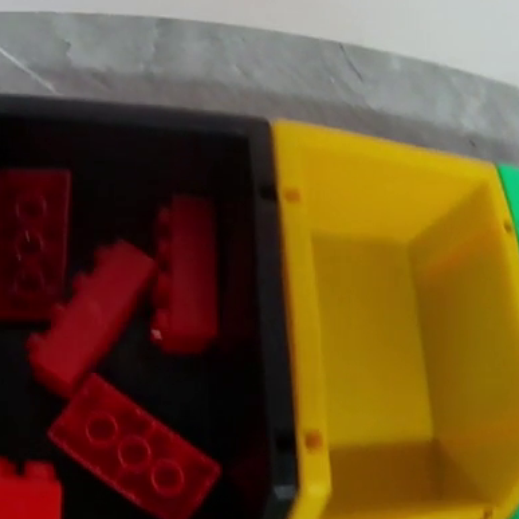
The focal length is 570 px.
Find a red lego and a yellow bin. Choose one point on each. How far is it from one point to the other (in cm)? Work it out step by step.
Red lego: at (137, 456), depth ≈ 21.2 cm
Yellow bin: at (420, 400), depth ≈ 27.8 cm
Gap in the image plane ≈ 13.6 cm
Depth gap = 27.8 - 21.2 = 6.6 cm
Distance = sqrt(gap in the image plane^2 + depth gap^2) = sqrt(13.6^2 + 6.6^2) = 15.1 cm
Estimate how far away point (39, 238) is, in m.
0.23
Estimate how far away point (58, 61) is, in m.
0.30
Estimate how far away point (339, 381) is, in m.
0.27
